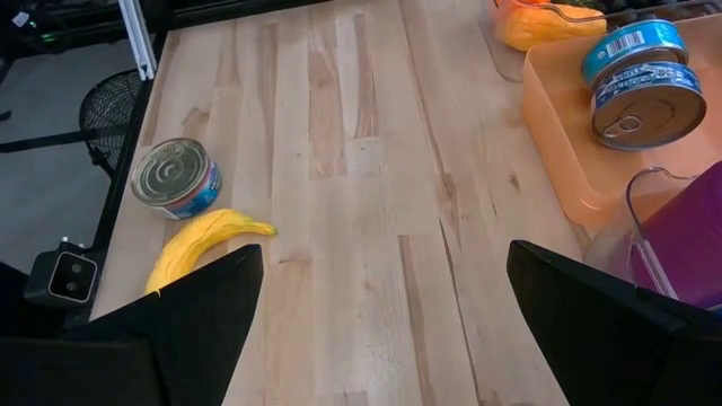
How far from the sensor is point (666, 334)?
5.9 centimetres

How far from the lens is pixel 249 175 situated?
427 mm

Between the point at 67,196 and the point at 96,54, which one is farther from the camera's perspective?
the point at 96,54

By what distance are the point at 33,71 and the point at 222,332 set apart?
274.2cm

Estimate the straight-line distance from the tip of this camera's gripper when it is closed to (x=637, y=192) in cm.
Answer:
23.6

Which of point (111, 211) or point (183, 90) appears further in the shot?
point (183, 90)

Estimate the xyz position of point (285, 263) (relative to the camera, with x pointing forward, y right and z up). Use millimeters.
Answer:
(368, -73, -63)

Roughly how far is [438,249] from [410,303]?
0.194 ft

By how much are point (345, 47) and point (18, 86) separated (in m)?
2.367

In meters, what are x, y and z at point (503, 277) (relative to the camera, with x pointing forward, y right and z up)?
(0.333, 0.132, -0.071)

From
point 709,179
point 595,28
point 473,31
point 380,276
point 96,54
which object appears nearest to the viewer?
point 709,179

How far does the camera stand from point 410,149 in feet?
1.363

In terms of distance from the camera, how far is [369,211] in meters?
0.384

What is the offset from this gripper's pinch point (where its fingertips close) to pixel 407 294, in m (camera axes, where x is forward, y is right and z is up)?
(0.228, 0.035, -0.068)

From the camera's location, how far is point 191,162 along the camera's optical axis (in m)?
0.394

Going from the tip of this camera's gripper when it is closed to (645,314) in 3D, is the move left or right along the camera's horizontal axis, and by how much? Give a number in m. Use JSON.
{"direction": "right", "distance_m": 0.040}

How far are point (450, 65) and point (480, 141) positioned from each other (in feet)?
0.410

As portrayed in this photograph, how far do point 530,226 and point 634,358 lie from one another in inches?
12.25

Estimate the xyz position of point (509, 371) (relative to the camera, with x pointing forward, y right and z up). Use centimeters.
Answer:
(29.6, 12.2, -13.9)

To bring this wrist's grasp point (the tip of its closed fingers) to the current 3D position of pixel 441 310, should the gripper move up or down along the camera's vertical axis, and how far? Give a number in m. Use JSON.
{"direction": "down", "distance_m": 0.080}

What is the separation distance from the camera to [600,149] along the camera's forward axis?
0.383m

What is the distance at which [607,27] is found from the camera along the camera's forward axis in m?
0.416

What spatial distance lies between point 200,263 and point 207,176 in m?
0.092

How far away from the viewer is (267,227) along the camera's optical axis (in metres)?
0.382

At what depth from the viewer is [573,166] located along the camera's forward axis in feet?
1.029

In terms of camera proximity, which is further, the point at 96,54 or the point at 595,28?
the point at 96,54

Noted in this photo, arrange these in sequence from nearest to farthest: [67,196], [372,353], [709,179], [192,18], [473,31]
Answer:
1. [709,179]
2. [372,353]
3. [473,31]
4. [192,18]
5. [67,196]
